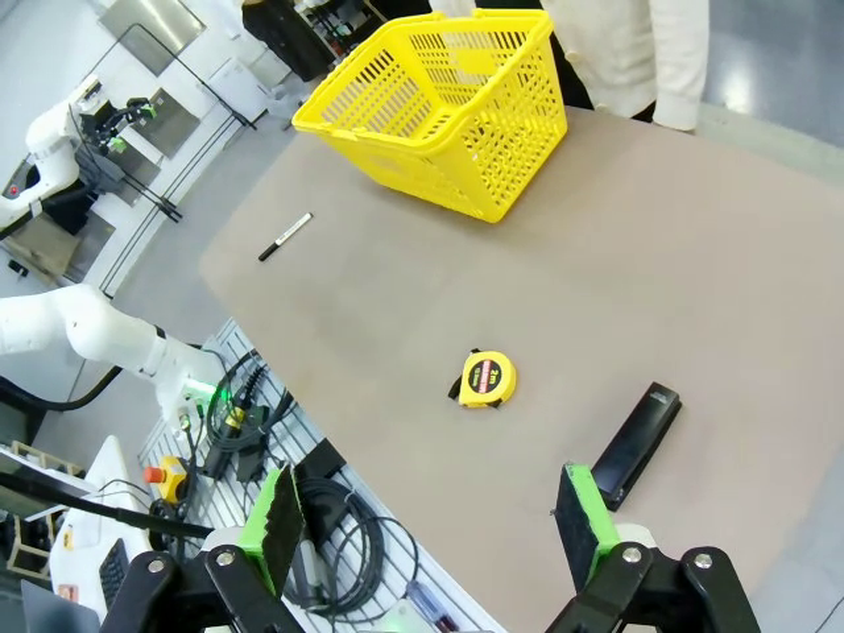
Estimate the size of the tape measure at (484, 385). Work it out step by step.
True size ≈ 6.3 cm
Endpoints: (473, 407), (501, 354)
Apparent size = √((501 − 473)² + (407 − 354)²) = 60 px
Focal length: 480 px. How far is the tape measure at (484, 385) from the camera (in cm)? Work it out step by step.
Distance from the camera = focal length × true size ÷ apparent size = 480 × 6.3 ÷ 60 = 50.4 cm
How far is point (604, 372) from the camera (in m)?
0.458
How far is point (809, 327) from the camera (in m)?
0.356
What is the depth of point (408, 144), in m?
0.475
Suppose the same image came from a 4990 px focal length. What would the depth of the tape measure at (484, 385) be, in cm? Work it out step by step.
Distance from the camera = focal length × true size ÷ apparent size = 4990 × 6.3 ÷ 60 = 524.0 cm
